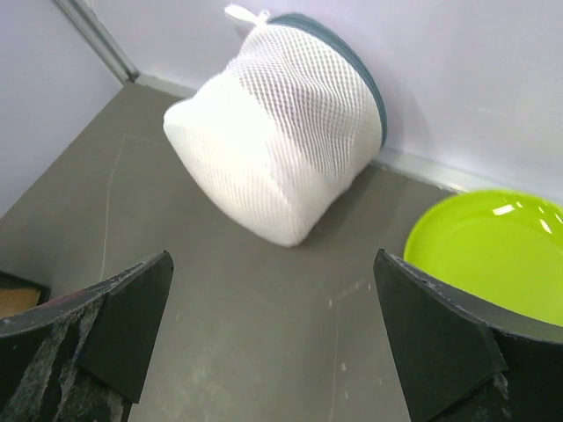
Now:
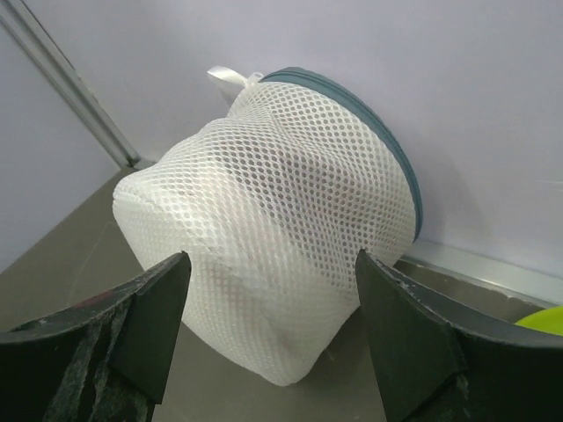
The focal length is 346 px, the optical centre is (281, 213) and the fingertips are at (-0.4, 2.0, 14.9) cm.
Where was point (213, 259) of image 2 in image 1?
[252, 160]
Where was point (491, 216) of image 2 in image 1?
[435, 132]
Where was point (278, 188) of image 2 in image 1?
[291, 113]
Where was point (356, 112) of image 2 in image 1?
[344, 55]
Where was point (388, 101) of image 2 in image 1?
[367, 43]
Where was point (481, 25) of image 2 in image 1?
out of view
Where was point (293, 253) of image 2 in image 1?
[301, 157]
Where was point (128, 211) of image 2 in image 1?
[183, 131]
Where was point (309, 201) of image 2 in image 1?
[310, 122]
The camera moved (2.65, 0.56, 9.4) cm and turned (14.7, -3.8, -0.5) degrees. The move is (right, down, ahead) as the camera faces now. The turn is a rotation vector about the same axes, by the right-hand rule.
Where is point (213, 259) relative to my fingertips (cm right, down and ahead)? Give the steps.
Same point in image 1: (252, 160)
Lens distortion: small
Without the rotation = (252, 160) rotated by (-14.7, 3.8, 0.5) degrees = (275, 249)
Disparity in x = 275 - 213 = 62 px
Pixels from centre = 275 - 281 = -6 px
Depth = (focal length · move right - pixels from centre · move ahead) / disparity = (346 · 2.65 - (-6) · 9.4) / 62 = (916.9 - (-56.4)) / 62 = 973.3 / 62 = 15.7 cm
Right of the camera = (x - centre x) · depth / focal length = (213 - 281) · 15.7 / 346 = -3.1 cm
Down from the camera = (y - centre y) · depth / focal length = (259 - 213) · 15.7 / 346 = 2.1 cm
Offset = (right, down, depth) - fingertips = (-3.1, 2.1, 15.7) - (-0.4, 2.0, 14.9) = (-2.7, 0.1, 0.8) cm
Between the fingers? maybe
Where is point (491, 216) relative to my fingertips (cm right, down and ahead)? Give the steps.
Same point in image 1: (435, 132)
Lens distortion: small
Without the rotation = (435, 132) rotated by (-14.7, 3.8, 0.5) degrees = (459, 223)
Disparity in x = 459 - 491 = -32 px
Pixels from centre = 459 - 281 = 178 px
Depth = (focal length · move right - pixels from centre · move ahead) / disparity = (346 · 2.65 - 178 · 9.4) / (-32) = (916.9 - 1673.2) / (-32) = -756.3 / (-32) = 23.6 cm
Right of the camera = (x - centre x) · depth / focal length = (491 - 281) · 23.6 / 346 = 14.3 cm
Down from the camera = (y - centre y) · depth / focal length = (216 - 213) · 23.6 / 346 = 0.2 cm
Offset = (right, down, depth) - fingertips = (14.3, 0.2, 23.6) - (-0.4, 2.0, 14.9) = (14.7, -1.8, 8.7) cm
Between the fingers? no
